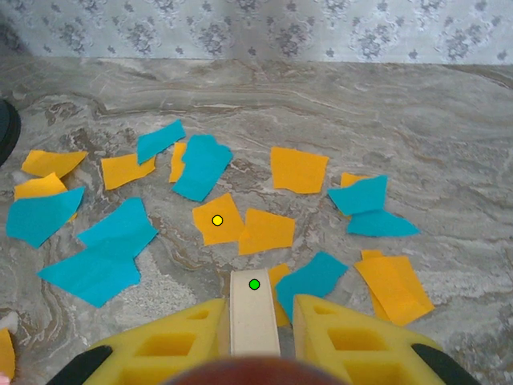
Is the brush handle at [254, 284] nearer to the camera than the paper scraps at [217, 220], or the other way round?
The brush handle
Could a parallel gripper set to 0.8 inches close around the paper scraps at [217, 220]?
No
